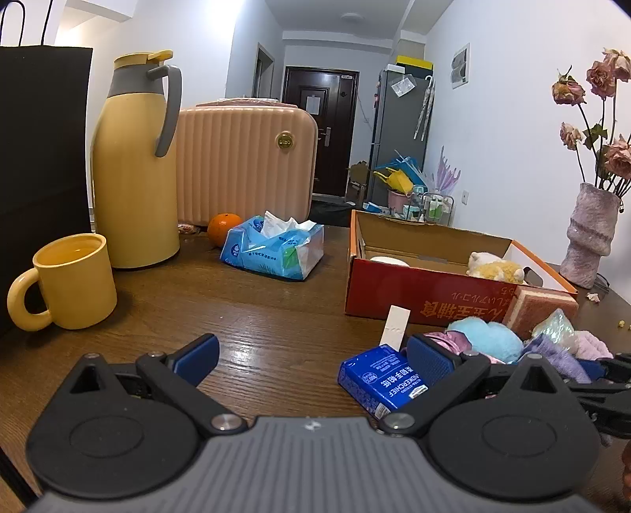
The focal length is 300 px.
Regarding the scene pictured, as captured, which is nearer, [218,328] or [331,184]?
[218,328]

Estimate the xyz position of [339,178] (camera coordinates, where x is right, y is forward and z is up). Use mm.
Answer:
(405, 4561, 1356)

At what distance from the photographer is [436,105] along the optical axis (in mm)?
2365

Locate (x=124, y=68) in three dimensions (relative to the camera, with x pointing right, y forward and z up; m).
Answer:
(-0.257, 0.270, 0.263)

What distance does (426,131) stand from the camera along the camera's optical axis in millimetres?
2639

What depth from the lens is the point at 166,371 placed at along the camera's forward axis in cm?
8.0

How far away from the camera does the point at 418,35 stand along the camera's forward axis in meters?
2.64

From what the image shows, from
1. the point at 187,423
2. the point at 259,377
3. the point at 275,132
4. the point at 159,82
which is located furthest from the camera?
the point at 275,132

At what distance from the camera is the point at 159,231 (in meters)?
0.38

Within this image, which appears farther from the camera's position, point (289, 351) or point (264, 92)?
point (264, 92)

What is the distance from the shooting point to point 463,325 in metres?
0.27

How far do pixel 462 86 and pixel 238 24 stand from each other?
2.08 m

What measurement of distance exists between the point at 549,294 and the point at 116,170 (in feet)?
1.81

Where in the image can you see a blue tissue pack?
[384, 379]

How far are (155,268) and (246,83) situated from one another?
3083 millimetres

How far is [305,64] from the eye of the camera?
3840mm

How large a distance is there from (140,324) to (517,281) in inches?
19.52

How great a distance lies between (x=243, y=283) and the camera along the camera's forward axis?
14.55 inches
